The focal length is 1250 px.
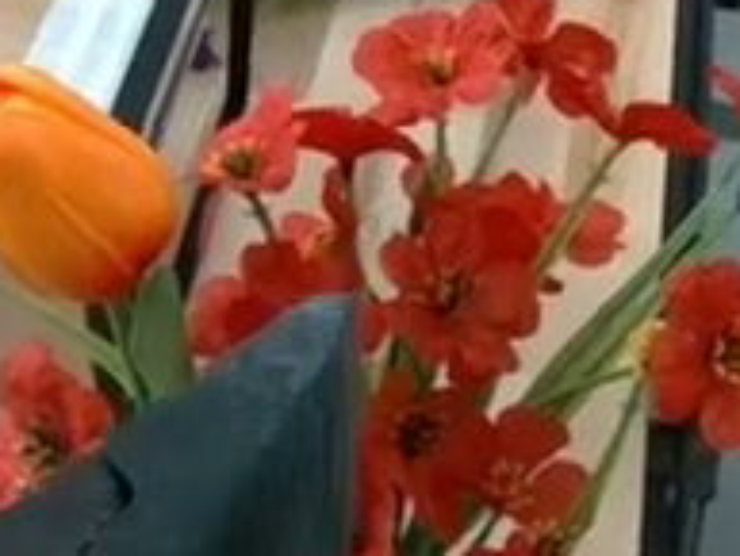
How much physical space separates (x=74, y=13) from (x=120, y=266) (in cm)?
24.0

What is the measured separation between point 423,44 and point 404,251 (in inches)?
1.73

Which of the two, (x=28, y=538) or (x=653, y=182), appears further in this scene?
(x=653, y=182)

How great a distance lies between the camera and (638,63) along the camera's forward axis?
65.5 cm

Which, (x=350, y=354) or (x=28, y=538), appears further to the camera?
(x=350, y=354)

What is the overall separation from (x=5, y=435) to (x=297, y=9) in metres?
0.45

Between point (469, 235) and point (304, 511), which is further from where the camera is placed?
point (469, 235)

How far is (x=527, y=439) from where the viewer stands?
0.833ft

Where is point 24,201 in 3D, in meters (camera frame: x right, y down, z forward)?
(-0.056, -0.013, 0.210)

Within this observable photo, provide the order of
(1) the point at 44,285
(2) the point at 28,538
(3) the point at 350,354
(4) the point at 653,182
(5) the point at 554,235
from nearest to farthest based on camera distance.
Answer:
1. (2) the point at 28,538
2. (3) the point at 350,354
3. (1) the point at 44,285
4. (5) the point at 554,235
5. (4) the point at 653,182

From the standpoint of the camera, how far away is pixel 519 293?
251 millimetres

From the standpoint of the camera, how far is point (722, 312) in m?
0.22

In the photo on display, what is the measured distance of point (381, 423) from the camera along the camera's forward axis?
24.1cm

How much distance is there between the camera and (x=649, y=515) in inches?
20.03

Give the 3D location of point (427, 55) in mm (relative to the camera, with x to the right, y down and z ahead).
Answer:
(12, -47, 257)

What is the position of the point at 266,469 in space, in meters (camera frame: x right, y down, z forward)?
(-0.006, 0.011, 0.076)

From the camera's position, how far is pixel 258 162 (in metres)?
0.24

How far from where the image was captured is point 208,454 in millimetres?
77

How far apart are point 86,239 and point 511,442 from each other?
0.09 m

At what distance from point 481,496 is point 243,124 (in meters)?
0.09

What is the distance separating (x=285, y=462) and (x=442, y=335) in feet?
0.56

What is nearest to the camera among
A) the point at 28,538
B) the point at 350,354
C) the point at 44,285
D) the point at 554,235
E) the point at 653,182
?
the point at 28,538

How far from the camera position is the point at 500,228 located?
25.5 cm
